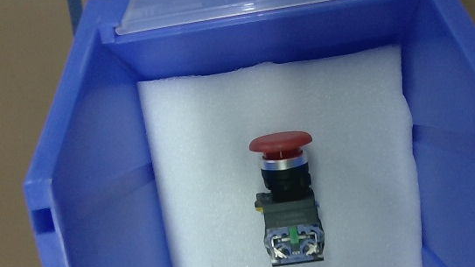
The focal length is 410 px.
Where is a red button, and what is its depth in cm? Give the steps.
Location: (282, 145)
Endpoints: (250, 149), (309, 142)
Size in the image = √((309 - 250)² + (149 - 142)²) = 59 px
Physical size ≈ 3.5 cm
Depth = focal length · physical size / size in the image = 410 · 3.5 / 59 = 24.3 cm
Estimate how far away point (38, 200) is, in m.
0.17
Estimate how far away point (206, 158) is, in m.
0.27
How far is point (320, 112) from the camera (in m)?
0.26
